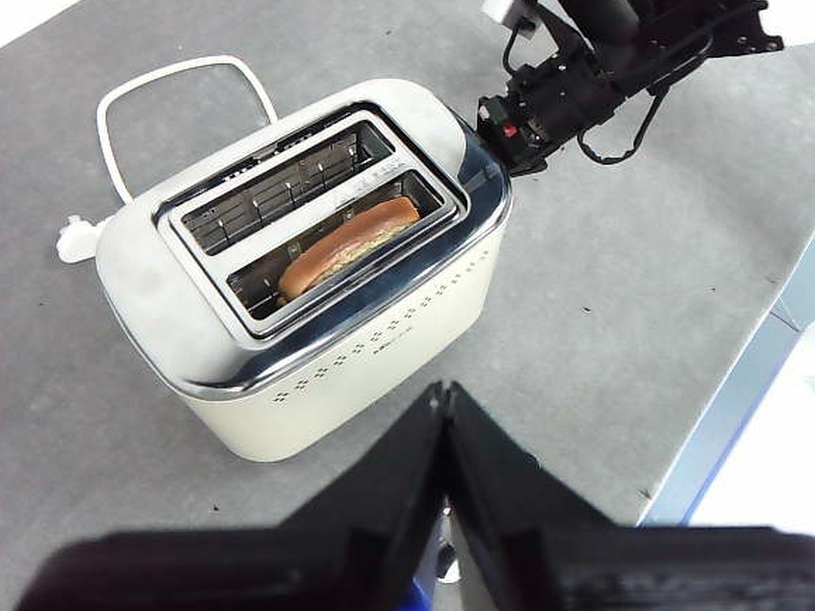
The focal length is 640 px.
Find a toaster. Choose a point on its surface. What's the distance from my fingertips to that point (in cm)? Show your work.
Where the fingertips would meet: at (443, 403), depth ≈ 13.3 cm
Toaster: at (363, 323), depth ≈ 37.1 cm
Ahead = object depth − fingertip depth = 37.1 − 13.3 = 23.8 cm
Right of the fingertips ≈ -4.7 cm
Down from the fingertips ≈ 0.2 cm
Distance = √(ahead² + right² + down²) = √(23.8² + (-4.7)² + 0.2²) = 24.3 cm
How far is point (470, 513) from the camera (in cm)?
9.1
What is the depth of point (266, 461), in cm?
49.9
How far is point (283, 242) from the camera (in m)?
0.383
